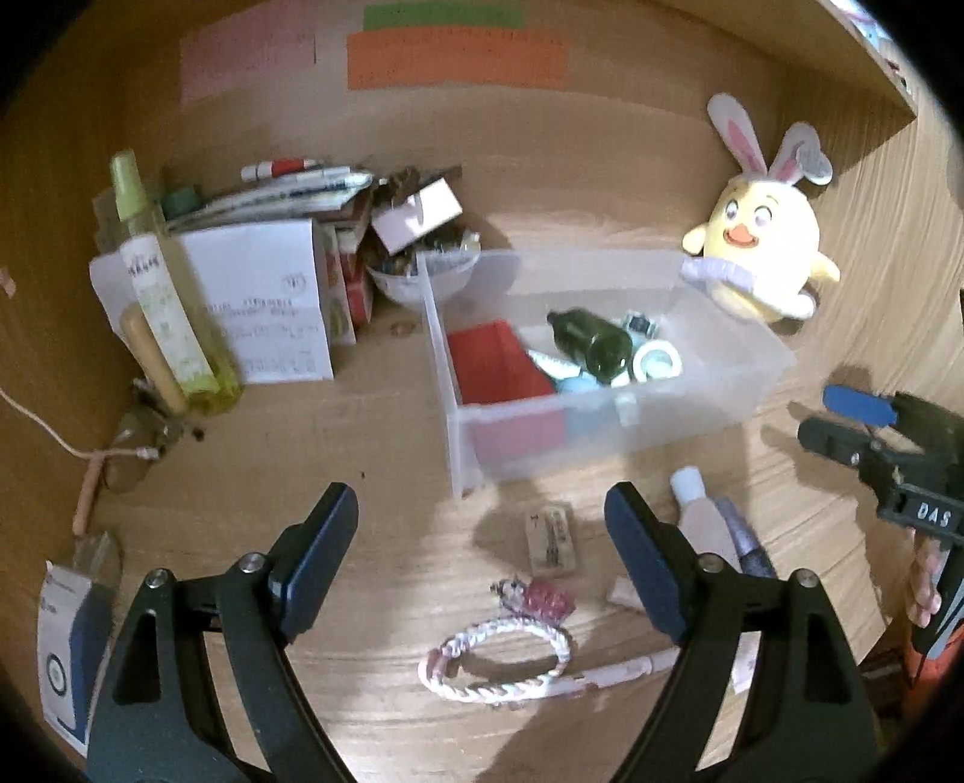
The longer of the dark green bottle seen at x=587, y=338 and the small eraser-like block seen at x=547, y=526 in real life is the dark green bottle.
In this photo, the way the yellow-green bottle seen at x=202, y=368 must go, left or right, to reach the small eraser-like block seen at x=547, y=526 is right.
Relative to the yellow-green bottle seen at x=202, y=368, the dark green bottle seen at x=587, y=338 is, in the camera's directions, 28.1 cm right, 1.9 cm up and 2.5 cm forward.
the on-screen vertical direction for getting the small eraser-like block seen at x=547, y=526 to the yellow-green bottle seen at x=202, y=368 is up
